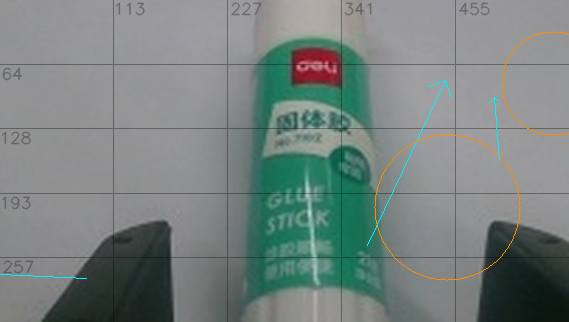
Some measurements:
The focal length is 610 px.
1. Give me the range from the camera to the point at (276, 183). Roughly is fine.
Roughly 0.11 m.
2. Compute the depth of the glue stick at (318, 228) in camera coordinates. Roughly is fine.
About 0.10 m from the camera.
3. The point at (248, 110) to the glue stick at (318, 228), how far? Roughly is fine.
Roughly 0.06 m.
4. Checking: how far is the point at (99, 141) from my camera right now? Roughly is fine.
I'd estimate 0.14 m.
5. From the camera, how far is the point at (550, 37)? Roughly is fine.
That's 0.16 m.
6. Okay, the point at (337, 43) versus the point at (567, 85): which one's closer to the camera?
The closer one is the point at (337, 43).
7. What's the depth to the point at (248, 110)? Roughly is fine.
About 0.15 m.
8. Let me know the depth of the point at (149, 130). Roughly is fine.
Roughly 0.15 m from the viewpoint.
